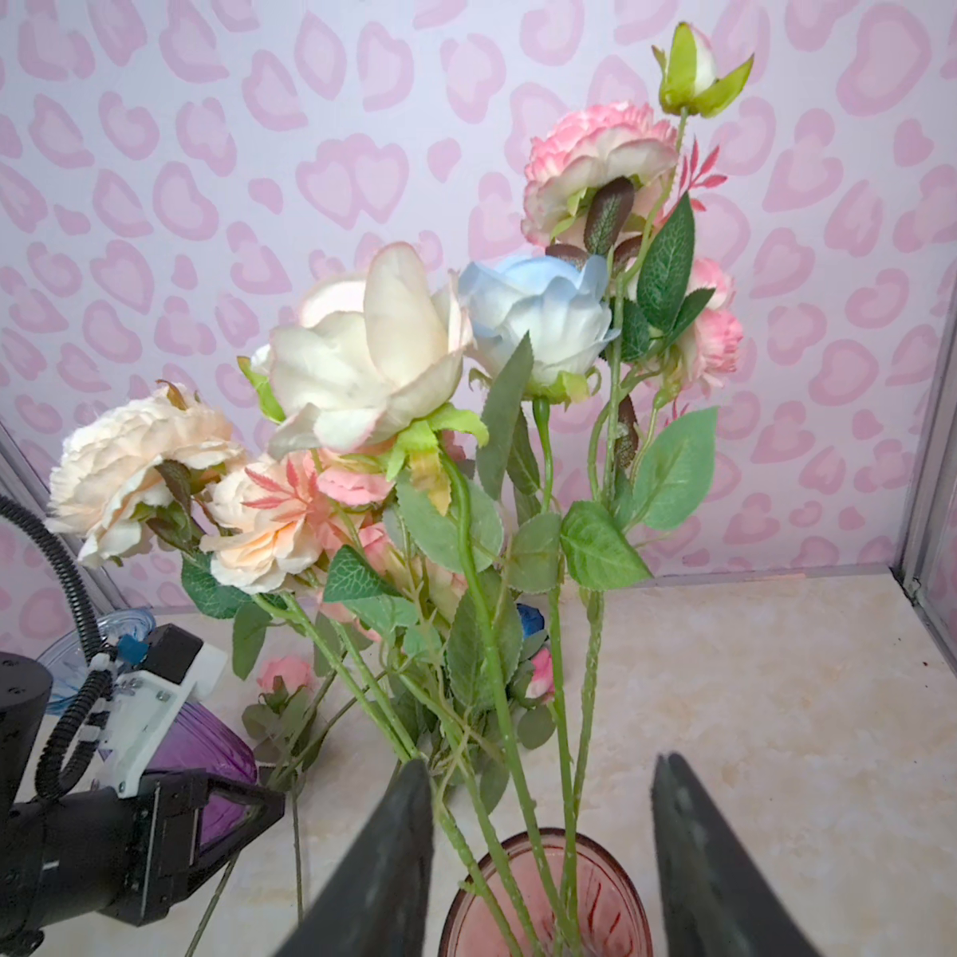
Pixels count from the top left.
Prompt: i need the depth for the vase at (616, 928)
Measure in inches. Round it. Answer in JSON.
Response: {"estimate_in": 10}

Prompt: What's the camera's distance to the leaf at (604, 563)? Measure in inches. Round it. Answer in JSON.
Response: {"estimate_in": 9}

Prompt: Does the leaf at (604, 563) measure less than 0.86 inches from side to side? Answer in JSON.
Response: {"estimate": false}

